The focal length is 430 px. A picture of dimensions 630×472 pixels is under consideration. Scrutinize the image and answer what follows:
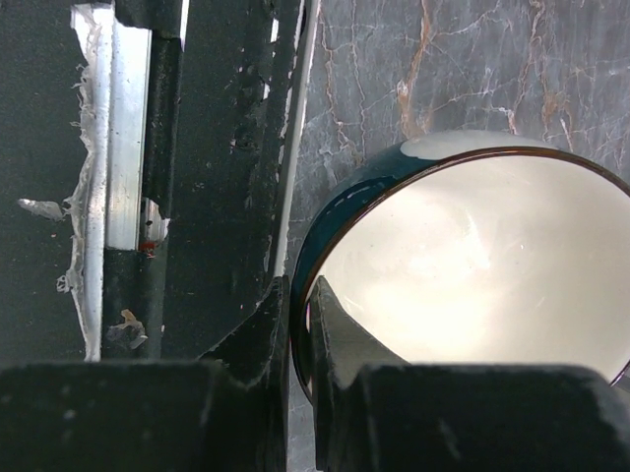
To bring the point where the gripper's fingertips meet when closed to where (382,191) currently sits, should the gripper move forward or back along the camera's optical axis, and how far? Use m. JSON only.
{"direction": "back", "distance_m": 0.039}

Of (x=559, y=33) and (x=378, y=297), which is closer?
(x=378, y=297)

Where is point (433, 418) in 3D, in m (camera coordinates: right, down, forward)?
(0.009, 0.014, 0.032)

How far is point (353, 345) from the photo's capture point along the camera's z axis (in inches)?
3.39

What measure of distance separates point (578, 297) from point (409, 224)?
0.062m

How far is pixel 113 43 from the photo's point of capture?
0.398 ft

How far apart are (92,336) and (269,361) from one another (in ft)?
0.301

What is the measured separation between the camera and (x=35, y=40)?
111 mm

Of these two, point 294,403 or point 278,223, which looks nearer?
point 294,403

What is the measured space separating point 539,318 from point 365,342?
4.03 inches

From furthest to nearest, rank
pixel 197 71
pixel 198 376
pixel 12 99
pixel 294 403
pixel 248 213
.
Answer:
1. pixel 248 213
2. pixel 197 71
3. pixel 12 99
4. pixel 294 403
5. pixel 198 376

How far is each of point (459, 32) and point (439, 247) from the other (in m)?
0.092

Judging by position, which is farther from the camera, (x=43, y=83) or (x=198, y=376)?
(x=43, y=83)

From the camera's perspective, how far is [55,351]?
5.30 inches

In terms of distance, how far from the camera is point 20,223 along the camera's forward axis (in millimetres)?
121

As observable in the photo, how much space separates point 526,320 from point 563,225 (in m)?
0.041

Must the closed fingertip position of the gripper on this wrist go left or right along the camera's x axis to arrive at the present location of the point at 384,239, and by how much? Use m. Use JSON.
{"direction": "right", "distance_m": 0.030}

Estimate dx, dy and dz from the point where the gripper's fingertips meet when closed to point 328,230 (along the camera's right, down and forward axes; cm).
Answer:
(0.8, -1.9, -3.2)

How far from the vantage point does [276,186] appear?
0.159 meters

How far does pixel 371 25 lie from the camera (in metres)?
0.159

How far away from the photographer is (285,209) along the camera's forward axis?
164 millimetres

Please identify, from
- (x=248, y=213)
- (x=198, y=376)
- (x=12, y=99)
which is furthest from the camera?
(x=248, y=213)

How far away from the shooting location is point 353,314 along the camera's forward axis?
0.159 meters

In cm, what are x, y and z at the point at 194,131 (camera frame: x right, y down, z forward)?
(-4.0, -3.5, 14.0)

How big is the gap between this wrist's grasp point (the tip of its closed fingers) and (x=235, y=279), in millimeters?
28

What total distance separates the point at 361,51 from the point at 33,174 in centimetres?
11.8

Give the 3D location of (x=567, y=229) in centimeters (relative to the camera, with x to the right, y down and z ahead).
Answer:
(8.3, -0.2, 14.1)
